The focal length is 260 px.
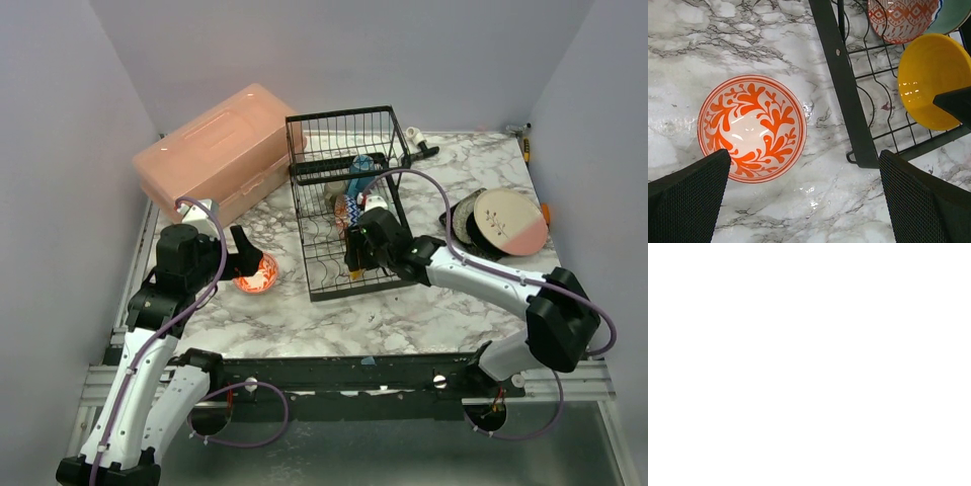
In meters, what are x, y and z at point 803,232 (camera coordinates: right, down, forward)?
(-0.008, 0.146, 0.344)

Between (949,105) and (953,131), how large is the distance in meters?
0.129

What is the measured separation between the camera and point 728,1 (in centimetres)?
34.4

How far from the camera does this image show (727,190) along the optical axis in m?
0.317

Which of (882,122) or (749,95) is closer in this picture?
(749,95)

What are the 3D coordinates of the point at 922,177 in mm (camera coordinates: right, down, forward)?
(43, 21, 99)

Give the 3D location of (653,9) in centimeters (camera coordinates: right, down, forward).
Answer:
(-18.4, -13.2, 31.2)

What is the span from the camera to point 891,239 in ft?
1.279

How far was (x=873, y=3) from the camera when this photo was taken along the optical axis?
40.3 centimetres

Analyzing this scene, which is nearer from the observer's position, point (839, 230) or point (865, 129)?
point (865, 129)

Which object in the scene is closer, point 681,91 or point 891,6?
point 681,91

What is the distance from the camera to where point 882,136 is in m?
0.375

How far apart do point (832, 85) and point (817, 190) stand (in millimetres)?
149

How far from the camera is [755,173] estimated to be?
287 millimetres

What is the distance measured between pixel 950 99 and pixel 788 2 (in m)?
0.251

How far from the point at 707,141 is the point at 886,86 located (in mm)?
281

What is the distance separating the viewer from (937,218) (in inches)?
3.05

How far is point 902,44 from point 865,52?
0.246 ft

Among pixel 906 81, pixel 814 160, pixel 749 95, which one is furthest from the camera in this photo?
pixel 906 81

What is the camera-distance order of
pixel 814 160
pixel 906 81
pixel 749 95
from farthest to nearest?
1. pixel 906 81
2. pixel 814 160
3. pixel 749 95

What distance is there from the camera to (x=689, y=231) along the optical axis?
4.03 inches

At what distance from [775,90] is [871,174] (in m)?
0.196

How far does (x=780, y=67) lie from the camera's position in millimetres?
359
